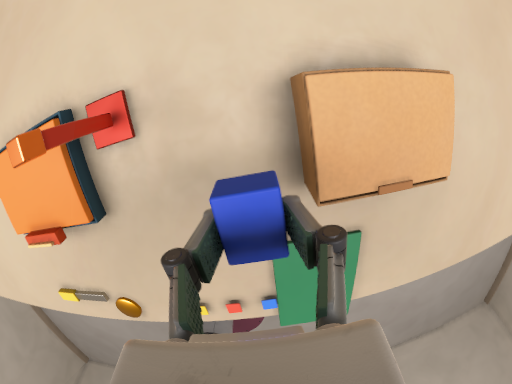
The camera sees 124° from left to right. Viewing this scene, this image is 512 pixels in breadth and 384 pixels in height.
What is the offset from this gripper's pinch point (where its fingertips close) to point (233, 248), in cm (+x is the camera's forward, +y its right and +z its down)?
(-1.6, -1.2, 1.3)

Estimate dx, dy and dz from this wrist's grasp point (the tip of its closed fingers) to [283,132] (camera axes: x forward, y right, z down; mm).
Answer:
(81, 30, -83)

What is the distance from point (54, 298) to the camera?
364 mm

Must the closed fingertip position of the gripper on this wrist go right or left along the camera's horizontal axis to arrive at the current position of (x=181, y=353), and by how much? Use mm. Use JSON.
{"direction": "left", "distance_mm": 19}

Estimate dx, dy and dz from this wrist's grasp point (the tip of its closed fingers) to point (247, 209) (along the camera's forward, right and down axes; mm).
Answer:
(-26, -3, -12)

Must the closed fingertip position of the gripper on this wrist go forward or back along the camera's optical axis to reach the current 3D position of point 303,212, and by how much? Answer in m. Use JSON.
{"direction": "back", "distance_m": 0.022}

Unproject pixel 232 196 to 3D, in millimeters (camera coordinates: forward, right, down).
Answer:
(127, -13, 2)

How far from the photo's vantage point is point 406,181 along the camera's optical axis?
190 mm

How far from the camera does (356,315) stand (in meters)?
1.486

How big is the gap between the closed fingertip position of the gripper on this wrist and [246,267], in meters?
0.172

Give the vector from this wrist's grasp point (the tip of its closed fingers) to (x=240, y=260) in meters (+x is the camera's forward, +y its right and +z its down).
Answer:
(-0.012, -0.008, 0.022)

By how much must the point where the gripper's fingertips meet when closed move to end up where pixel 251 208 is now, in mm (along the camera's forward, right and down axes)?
(-27, -1, -12)

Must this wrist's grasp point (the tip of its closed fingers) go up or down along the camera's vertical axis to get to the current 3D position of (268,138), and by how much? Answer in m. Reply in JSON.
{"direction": "up", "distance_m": 0.077}

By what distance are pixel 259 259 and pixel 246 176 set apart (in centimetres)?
5.3

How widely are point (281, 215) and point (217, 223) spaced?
3.7 centimetres

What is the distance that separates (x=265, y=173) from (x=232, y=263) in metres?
0.061

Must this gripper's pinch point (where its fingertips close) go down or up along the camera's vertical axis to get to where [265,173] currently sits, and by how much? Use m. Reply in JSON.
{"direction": "up", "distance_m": 0.033}

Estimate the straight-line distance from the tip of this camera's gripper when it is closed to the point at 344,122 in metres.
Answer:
0.105

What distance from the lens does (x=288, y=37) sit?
0.198m

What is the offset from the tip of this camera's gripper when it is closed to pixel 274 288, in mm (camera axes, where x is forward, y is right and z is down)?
(170, 29, 120)
